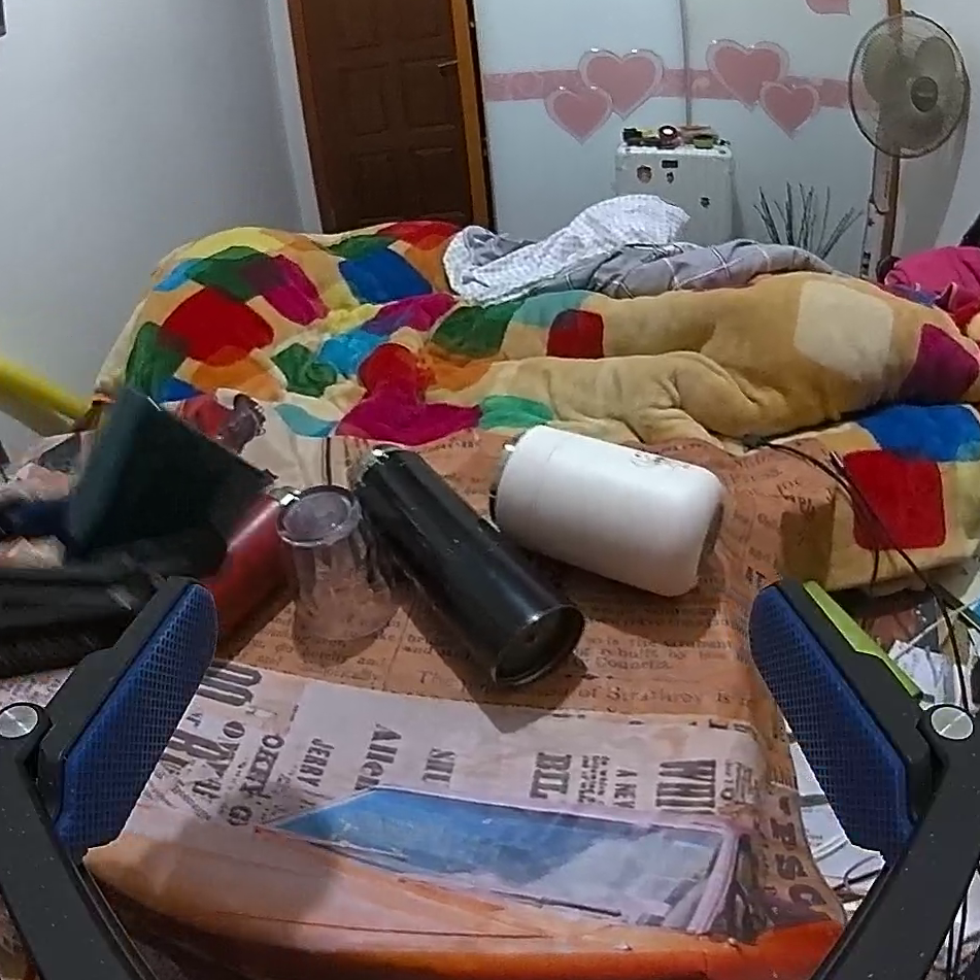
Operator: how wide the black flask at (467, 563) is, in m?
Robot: 0.058 m
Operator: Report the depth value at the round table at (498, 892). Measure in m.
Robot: 0.245 m
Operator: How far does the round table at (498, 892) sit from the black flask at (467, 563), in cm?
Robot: 18.8 cm
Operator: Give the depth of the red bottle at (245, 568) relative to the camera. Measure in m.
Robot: 0.399 m
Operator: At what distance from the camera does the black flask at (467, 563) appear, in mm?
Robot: 362 mm
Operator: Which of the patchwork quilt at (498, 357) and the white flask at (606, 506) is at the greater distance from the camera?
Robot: the patchwork quilt
